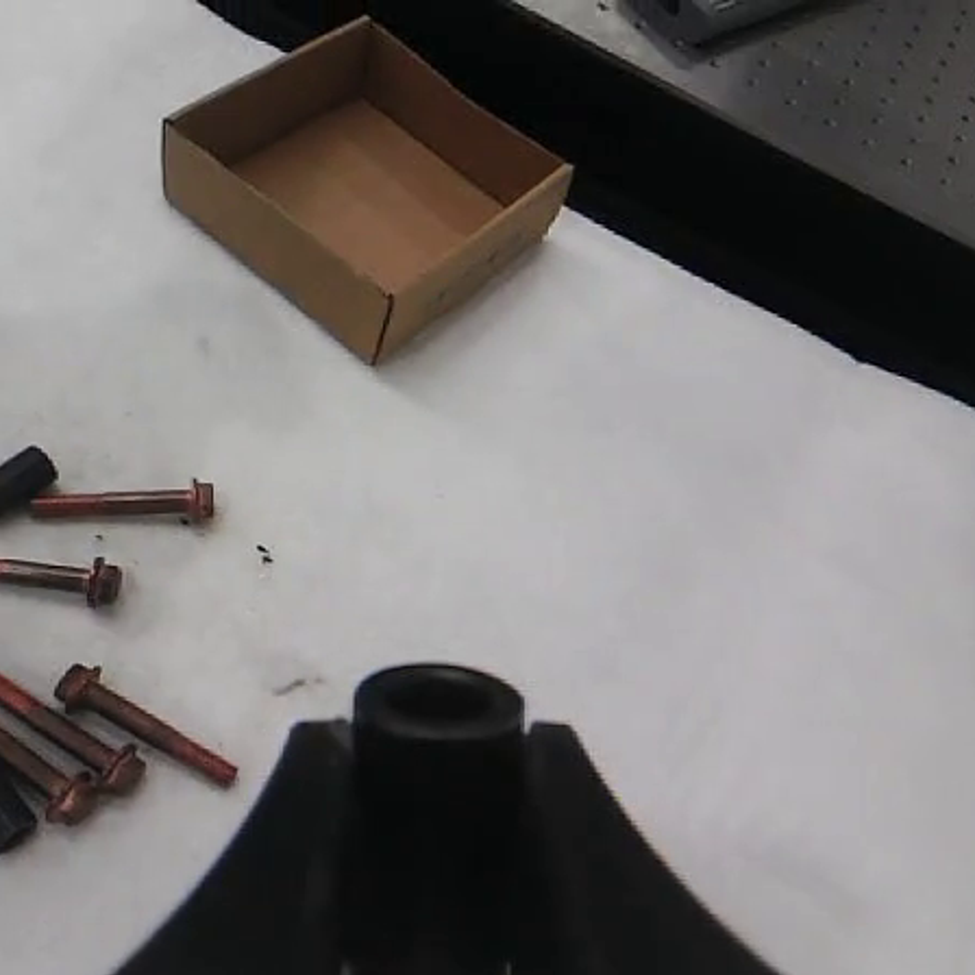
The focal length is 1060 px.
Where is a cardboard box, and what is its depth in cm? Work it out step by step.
Position in the image: (273, 229)
Edges: (239, 79), (489, 282)
Size in pixels = sqrt((489 - 239)^2 + (282 - 79)^2) = 322 px
Actual size: about 16.0 cm
Depth = focal length * actual size / size in pixels = 1060 * 16.0 / 322 = 52.7 cm
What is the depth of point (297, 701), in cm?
42.7
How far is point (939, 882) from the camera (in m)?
0.456
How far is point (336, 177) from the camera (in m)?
0.574
